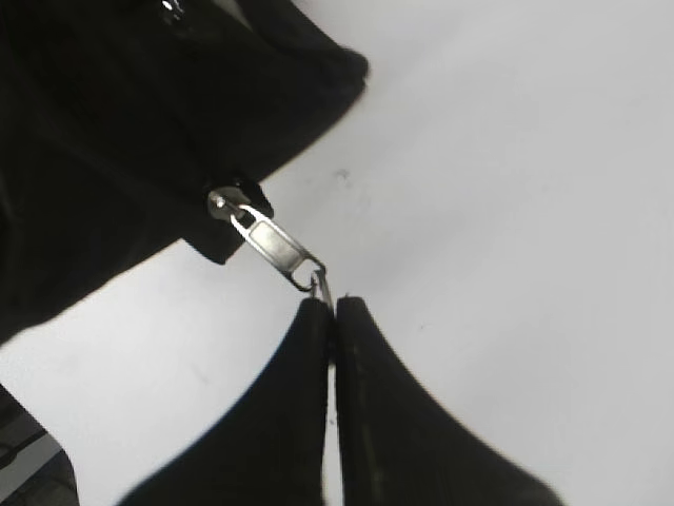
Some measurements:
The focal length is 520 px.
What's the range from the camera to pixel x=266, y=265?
33.3 cm.
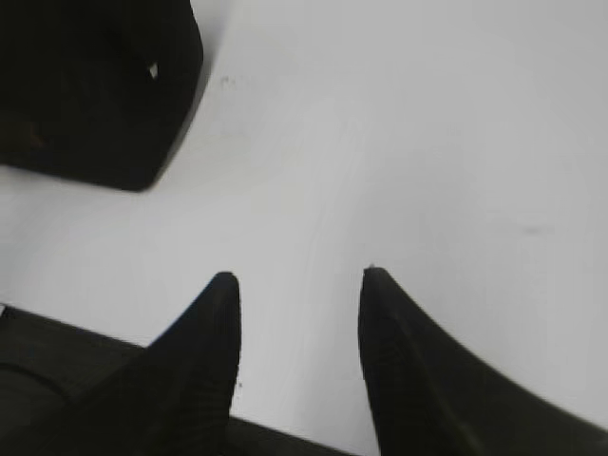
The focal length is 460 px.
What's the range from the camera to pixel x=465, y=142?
38.3 cm.
